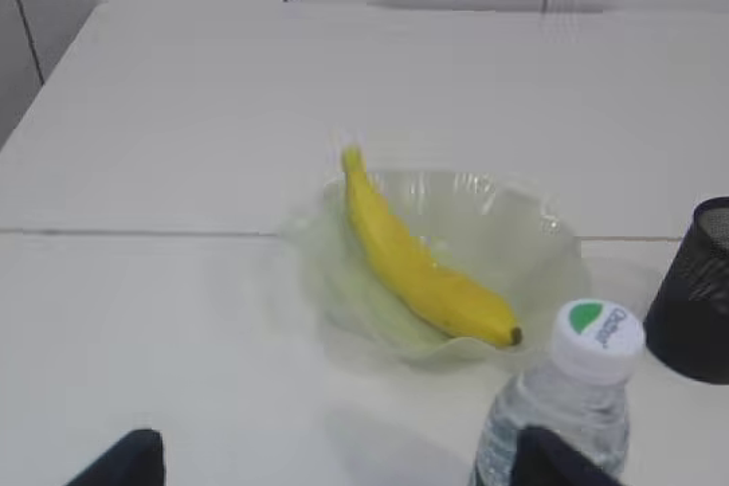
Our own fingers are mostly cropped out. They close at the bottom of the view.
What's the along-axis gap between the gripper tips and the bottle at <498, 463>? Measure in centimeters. Approx. 14.5 centimeters
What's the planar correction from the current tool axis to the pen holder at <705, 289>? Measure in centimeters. 24.3 centimeters to the right and 7.6 centimeters down
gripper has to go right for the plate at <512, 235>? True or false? True
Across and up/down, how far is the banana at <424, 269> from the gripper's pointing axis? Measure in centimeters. 6.9 centimeters to the right and 8.0 centimeters down
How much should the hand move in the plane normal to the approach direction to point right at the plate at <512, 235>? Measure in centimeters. 14.6 centimeters to the right and 7.0 centimeters down
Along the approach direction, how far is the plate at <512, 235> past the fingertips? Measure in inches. Approx. 16.3 inches
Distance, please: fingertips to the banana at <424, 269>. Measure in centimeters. Approx. 37.4 centimeters
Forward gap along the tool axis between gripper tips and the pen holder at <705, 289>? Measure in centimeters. Approx. 30.6 centimeters
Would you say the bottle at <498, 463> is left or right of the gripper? Right
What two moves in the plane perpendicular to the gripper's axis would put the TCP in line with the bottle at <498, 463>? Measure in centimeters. 7.3 centimeters to the right and 9.9 centimeters down
